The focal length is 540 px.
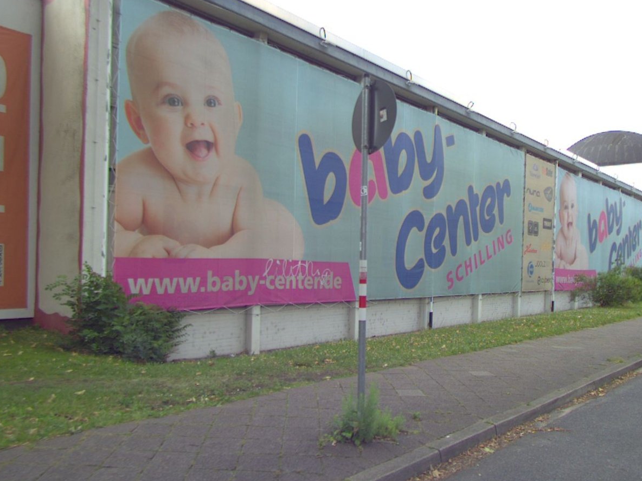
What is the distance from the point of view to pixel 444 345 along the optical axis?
963 centimetres

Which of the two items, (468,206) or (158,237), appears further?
(468,206)

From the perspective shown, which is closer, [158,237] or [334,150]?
[158,237]

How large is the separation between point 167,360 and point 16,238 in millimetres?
3734

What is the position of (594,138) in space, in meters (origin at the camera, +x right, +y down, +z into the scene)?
(30.85, -11.01, 60.93)

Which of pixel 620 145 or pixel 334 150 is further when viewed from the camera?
pixel 620 145

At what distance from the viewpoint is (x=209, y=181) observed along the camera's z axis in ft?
38.0

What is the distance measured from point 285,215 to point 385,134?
8916 mm

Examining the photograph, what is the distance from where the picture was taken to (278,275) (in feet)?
42.8

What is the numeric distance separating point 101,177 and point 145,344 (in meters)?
3.07

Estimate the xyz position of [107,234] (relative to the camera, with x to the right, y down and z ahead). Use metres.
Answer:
(-4.06, -0.11, 10.31)

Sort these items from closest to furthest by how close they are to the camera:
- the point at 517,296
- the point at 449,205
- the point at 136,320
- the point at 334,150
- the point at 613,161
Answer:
the point at 136,320, the point at 334,150, the point at 449,205, the point at 517,296, the point at 613,161

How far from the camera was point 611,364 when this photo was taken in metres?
8.31

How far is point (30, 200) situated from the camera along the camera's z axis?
1087 centimetres

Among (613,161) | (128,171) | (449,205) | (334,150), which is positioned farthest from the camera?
(613,161)

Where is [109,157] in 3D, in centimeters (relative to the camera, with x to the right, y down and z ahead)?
(-400, -151, 1030)

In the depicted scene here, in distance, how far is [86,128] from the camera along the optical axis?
9.46 metres

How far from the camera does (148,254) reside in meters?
10.5

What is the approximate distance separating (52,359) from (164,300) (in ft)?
10.6

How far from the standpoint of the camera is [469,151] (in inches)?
778

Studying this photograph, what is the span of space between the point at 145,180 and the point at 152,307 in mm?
2378

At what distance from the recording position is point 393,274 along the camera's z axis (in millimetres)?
16333

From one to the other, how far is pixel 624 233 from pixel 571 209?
32.6 feet
